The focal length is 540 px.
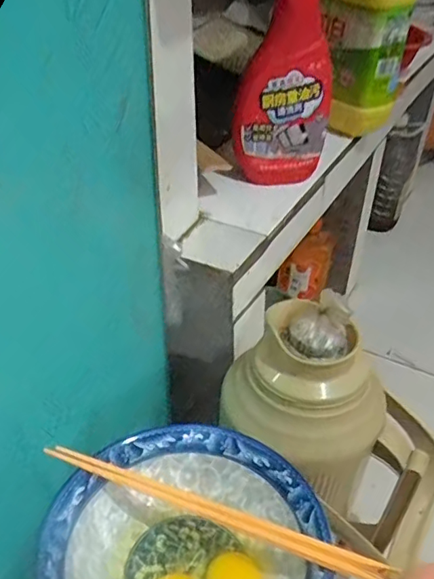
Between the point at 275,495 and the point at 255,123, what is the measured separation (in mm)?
377

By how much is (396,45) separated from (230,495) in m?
0.532

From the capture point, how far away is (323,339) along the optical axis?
422 millimetres

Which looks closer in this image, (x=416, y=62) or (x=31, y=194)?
(x=31, y=194)

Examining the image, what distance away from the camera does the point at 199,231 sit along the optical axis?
587 mm

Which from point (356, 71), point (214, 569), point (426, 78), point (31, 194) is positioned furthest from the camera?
point (426, 78)

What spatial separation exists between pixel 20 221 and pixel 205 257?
0.747 ft

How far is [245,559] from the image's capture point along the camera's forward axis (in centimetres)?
35.6

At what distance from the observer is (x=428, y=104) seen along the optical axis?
3.665ft

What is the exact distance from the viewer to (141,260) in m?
0.457

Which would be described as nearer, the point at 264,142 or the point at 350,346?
the point at 350,346

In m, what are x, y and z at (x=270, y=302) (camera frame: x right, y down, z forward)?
(0.095, 0.025, 0.961)

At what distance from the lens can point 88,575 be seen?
1.094 feet

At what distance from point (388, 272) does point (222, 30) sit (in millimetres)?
795

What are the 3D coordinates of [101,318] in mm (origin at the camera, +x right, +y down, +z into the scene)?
(-97, 25, 457)

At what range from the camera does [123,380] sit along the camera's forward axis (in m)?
0.488

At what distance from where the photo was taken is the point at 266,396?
1.436ft

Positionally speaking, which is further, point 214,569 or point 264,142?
point 264,142

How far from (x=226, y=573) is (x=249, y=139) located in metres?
0.425

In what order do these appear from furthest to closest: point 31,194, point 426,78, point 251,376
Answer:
point 426,78, point 251,376, point 31,194

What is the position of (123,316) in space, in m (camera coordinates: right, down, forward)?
(-0.080, 0.025, 0.468)

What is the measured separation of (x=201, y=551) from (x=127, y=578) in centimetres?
5.3

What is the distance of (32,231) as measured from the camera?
414 millimetres
